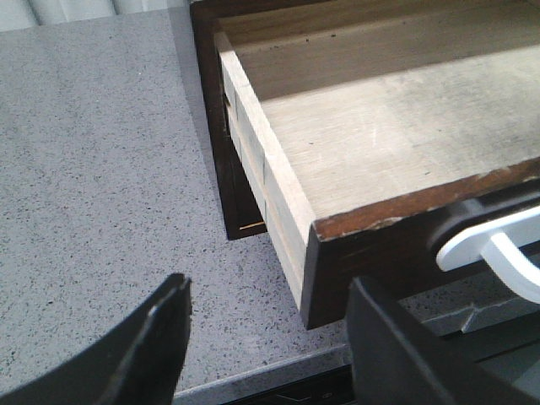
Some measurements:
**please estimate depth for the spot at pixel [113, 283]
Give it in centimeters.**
34.5 cm

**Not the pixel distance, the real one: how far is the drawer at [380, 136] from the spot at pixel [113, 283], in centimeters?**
24.2 cm

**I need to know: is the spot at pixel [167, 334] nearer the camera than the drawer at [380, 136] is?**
yes

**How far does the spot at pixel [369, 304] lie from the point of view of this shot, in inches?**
3.8 in

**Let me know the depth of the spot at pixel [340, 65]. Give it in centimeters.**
32.4 cm

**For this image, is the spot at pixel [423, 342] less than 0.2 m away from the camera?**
yes

